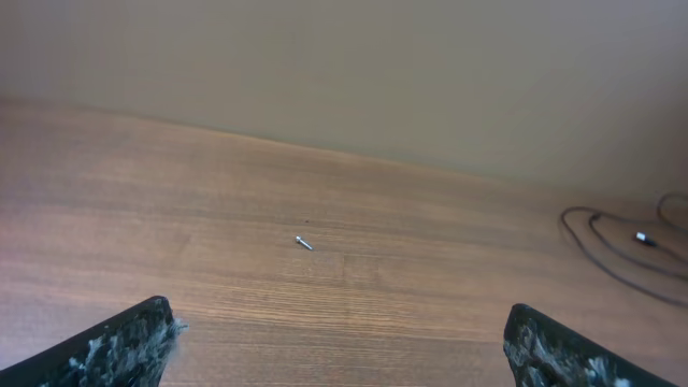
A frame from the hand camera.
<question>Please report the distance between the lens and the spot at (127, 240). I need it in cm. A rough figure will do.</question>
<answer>34</answer>
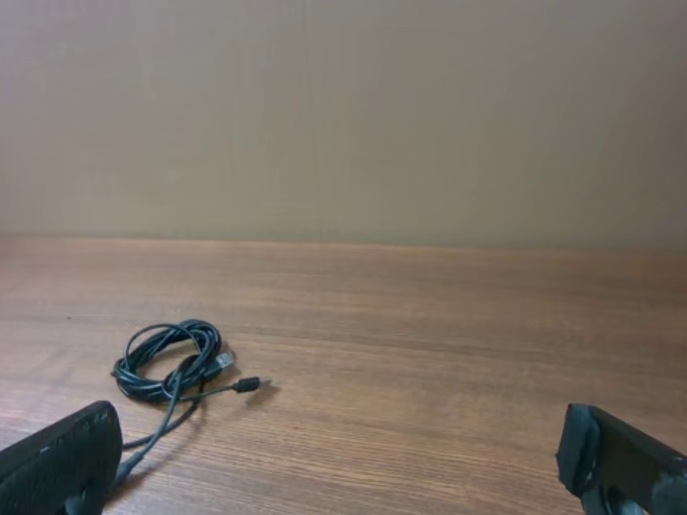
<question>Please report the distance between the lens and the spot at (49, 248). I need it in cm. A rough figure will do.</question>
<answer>74</answer>
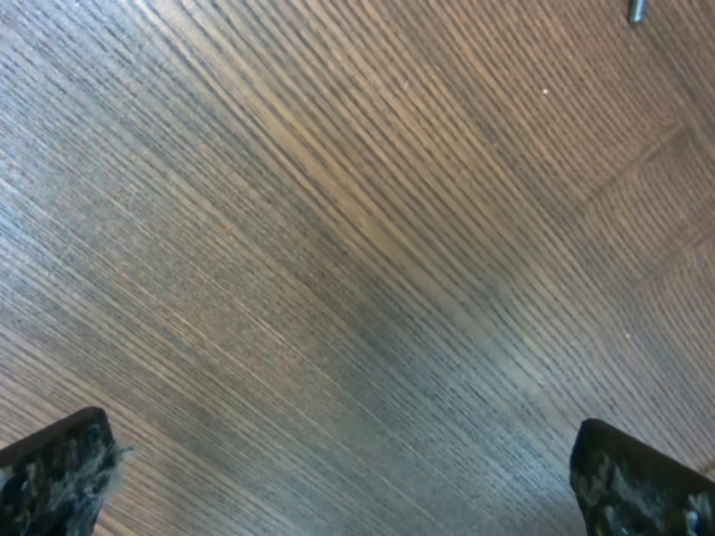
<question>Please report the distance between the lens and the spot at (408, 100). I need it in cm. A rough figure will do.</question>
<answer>13</answer>
